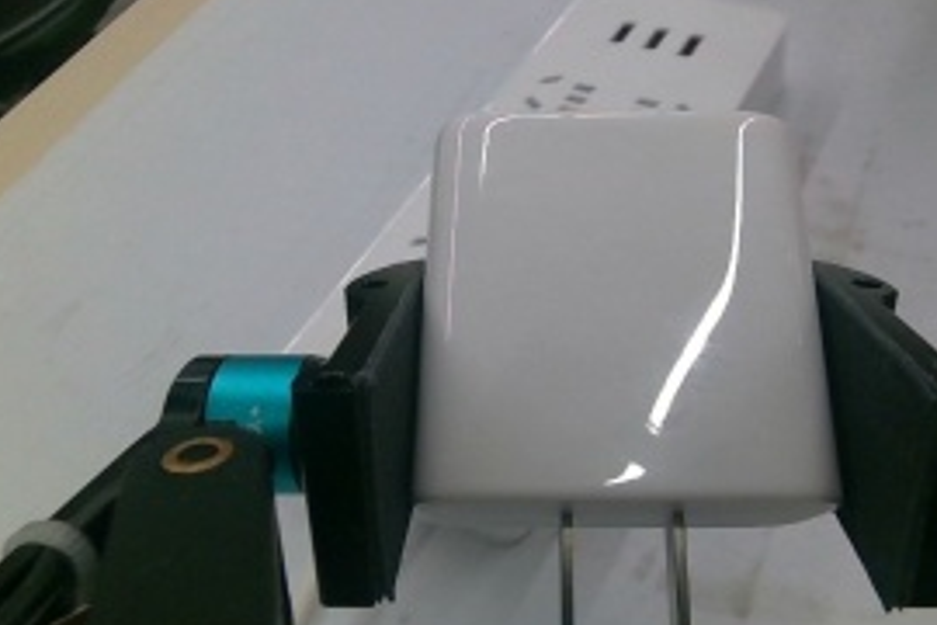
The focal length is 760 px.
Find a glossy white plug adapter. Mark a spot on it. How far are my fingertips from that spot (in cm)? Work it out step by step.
Where the fingertips would meet: pixel (609, 362), depth ≈ 11.4 cm
Glossy white plug adapter: pixel (629, 411), depth ≈ 9.5 cm
Forward = object depth - fingertip depth = 9.5 - 11.4 = -1.9 cm
Right of the fingertips ≈ 0.1 cm
Down from the fingertips ≈ 0.5 cm
Straight-line distance = sqrt(forward^2 + right^2 + down^2) = sqrt((-1.9)^2 + 0.1^2 + 0.5^2) = 2.0 cm
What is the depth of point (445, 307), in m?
0.104
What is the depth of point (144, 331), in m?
0.283
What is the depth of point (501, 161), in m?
0.119
